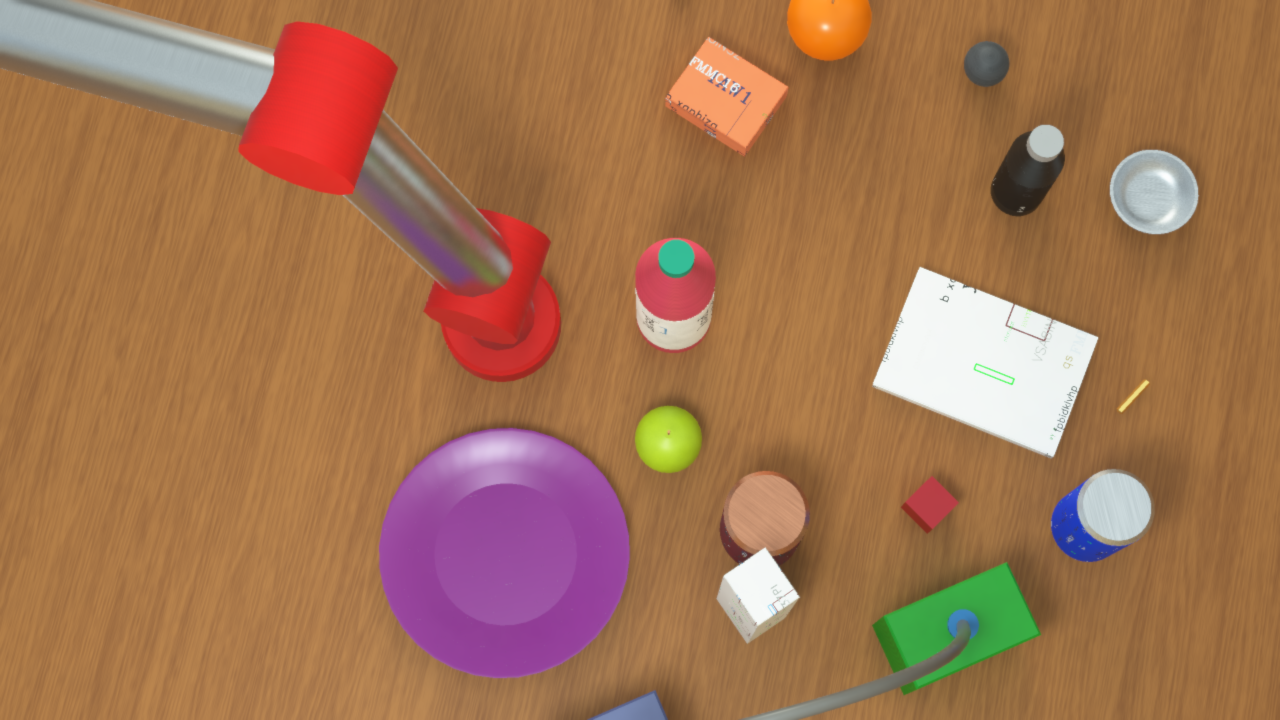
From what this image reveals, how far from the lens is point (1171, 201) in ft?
6.104

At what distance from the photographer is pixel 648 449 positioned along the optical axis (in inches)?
69.57

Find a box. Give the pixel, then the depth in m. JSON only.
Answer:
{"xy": [726, 96], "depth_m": 1.862}

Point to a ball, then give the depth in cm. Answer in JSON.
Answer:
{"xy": [986, 64], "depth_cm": 185.3}

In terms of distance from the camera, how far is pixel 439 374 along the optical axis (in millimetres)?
1832

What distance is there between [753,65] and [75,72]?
0.712 meters

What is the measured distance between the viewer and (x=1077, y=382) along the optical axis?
181.6 cm

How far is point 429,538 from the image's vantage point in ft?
5.881

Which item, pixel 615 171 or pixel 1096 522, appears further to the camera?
pixel 615 171

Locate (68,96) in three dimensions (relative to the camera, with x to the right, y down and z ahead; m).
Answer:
(-0.548, -0.253, 1.895)

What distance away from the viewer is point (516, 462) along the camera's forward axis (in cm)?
180.3

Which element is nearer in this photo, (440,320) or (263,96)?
(263,96)

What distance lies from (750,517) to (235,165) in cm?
60.6

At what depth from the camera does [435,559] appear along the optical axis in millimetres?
1791

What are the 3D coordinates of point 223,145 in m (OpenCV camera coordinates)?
(-0.397, -0.205, 1.883)

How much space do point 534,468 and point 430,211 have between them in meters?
0.391

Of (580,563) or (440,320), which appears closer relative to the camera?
(440,320)

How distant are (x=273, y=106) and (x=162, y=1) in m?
0.663

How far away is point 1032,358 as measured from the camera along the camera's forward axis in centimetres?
182.1
